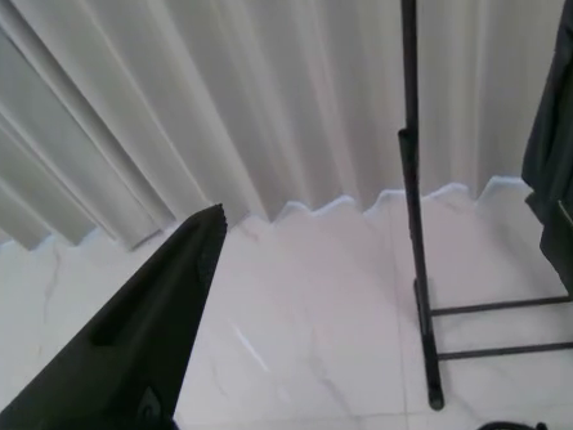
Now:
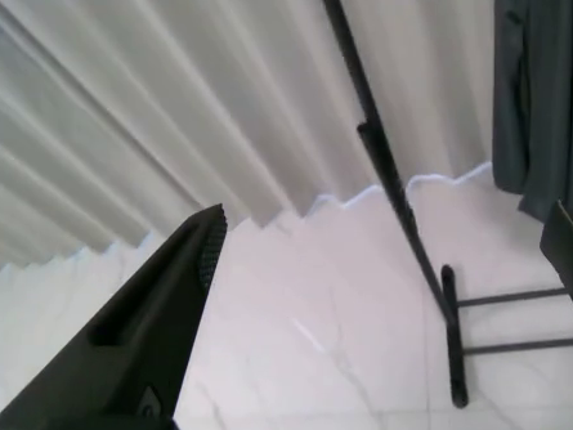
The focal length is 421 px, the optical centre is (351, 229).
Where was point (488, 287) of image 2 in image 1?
[459, 298]
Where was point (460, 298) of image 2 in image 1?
[433, 307]
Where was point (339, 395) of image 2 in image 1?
[315, 400]
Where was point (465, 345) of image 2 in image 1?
[439, 351]
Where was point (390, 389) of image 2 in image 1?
[368, 393]
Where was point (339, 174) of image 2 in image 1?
[315, 182]
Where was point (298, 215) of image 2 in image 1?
[266, 220]
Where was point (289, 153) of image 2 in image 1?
[268, 157]
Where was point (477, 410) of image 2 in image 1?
[453, 412]
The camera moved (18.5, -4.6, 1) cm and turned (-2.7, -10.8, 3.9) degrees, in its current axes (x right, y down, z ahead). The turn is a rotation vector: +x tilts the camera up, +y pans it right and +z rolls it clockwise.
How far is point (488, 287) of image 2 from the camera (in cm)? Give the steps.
In image 1: (459, 298)
Lens distortion: small
Without the rotation = (459, 298) rotated by (2.7, 10.8, -3.9) degrees = (552, 271)
Shift in x = 552 − 488 = 64 px
Pixels from centre = 552 − 351 = 201 px
Depth = (focal length × move right − pixels from centre × move ahead) ÷ shift = (421 × 18.5 − 201 × 1) ÷ 64 = (7788.5 − 201) ÷ 64 = 7587.5 ÷ 64 = 118.6 cm
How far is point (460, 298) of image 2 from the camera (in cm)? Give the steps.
In image 1: (433, 307)
Lens distortion: small
Without the rotation = (433, 307) rotated by (2.7, 10.8, -3.9) degrees = (523, 282)
Shift in x = 523 − 460 = 63 px
Pixels from centre = 523 − 351 = 172 px
Depth = (focal length × move right − pixels from centre × move ahead) ÷ shift = (421 × 18.5 − 172 × 1) ÷ 63 = (7788.5 − 172) ÷ 63 = 7616.5 ÷ 63 = 120.9 cm
